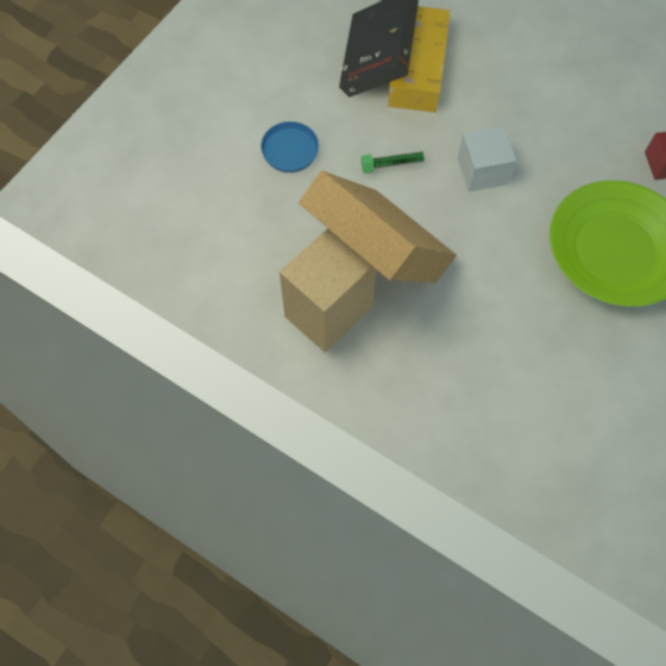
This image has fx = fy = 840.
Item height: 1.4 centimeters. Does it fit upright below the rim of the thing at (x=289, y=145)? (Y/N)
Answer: N
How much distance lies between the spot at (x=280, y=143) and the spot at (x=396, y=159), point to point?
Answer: 12.9 centimeters
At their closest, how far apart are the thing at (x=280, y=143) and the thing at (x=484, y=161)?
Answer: 14.9 centimeters
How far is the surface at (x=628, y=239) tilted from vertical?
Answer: 90°
